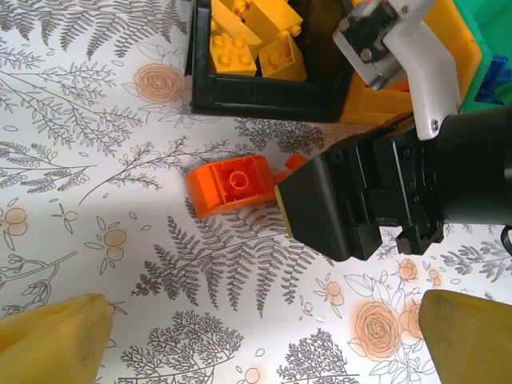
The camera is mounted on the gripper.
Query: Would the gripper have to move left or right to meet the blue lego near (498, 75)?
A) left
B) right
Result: B)
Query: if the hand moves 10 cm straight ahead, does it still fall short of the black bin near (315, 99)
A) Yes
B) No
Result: A)
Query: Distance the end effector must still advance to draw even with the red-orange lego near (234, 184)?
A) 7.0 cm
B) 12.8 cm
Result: B)
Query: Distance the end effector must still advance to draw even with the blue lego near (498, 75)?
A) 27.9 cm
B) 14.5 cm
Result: A)
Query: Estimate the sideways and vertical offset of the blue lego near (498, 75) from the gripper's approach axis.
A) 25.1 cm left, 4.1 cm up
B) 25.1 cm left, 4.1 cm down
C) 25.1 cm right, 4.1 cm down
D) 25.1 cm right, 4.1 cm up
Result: D)
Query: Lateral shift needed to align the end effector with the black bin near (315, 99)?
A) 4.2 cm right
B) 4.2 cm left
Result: A)
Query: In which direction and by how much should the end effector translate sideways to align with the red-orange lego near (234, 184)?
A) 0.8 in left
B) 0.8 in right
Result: A)
